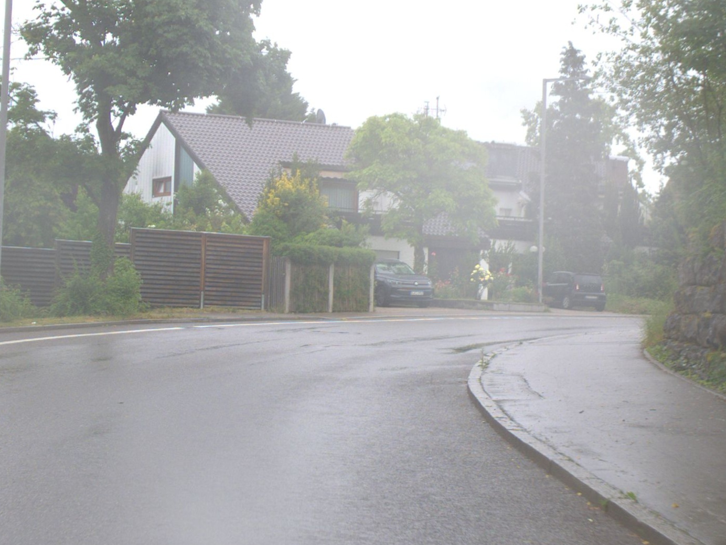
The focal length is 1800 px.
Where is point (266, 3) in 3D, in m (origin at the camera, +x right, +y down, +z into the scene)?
(-2.36, -6.53, 43.95)

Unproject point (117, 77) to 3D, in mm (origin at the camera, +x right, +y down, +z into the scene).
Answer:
(-5510, -4343, 40227)

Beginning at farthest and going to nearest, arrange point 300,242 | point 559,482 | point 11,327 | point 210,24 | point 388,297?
point 388,297
point 300,242
point 210,24
point 11,327
point 559,482

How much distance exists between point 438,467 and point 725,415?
379 cm

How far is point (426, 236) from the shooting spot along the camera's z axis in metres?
65.4

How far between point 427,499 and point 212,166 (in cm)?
5967

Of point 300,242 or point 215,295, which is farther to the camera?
point 300,242

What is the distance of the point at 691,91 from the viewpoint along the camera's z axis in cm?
3352

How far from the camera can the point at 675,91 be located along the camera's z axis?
1306 inches

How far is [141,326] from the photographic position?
35596 millimetres

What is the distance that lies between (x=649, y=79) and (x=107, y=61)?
1241 centimetres

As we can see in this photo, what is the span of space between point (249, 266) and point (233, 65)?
1011 centimetres

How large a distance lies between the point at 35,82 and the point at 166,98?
350 centimetres

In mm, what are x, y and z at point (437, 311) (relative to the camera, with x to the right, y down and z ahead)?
(2255, 1176, 54715)

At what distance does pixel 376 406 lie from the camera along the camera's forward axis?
699 inches

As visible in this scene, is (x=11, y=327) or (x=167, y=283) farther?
(x=167, y=283)

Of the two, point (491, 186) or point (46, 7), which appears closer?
point (46, 7)

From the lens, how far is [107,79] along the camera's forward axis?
40621 mm

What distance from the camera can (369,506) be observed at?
1066cm

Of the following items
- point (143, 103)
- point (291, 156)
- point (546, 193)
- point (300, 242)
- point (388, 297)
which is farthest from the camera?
point (546, 193)

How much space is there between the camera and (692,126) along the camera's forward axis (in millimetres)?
33228

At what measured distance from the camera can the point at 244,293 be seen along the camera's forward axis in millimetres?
48976

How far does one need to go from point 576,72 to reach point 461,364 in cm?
5367
